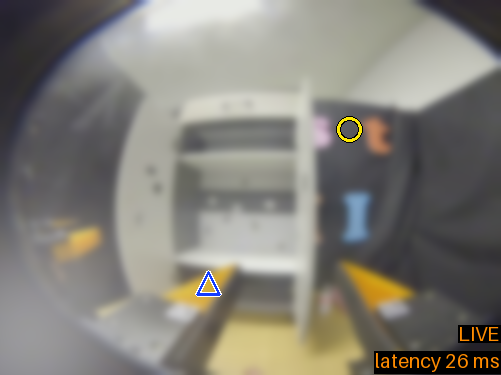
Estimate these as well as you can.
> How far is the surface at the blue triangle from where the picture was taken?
Around 11.4 cm.
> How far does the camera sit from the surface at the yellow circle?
Around 87.6 cm.
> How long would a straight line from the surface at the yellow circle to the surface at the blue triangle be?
Around 107.6 cm.
